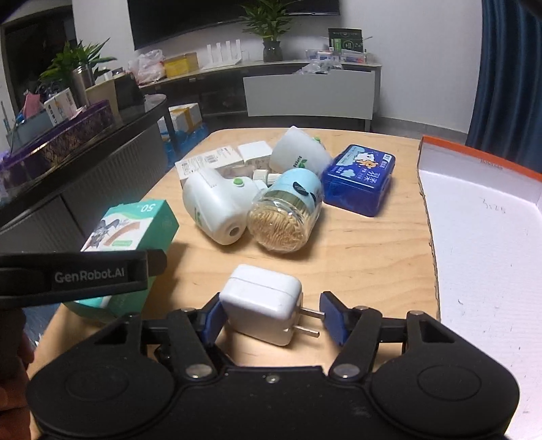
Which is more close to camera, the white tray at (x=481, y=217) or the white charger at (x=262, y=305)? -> white charger
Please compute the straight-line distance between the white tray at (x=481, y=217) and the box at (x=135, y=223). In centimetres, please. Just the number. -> 32.8
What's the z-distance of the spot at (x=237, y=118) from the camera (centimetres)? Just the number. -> 141.6
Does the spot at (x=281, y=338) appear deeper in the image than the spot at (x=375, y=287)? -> No
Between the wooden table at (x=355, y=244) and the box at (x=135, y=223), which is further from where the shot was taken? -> wooden table
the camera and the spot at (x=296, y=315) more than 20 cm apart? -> No
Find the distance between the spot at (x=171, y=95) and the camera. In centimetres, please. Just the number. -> 118.8
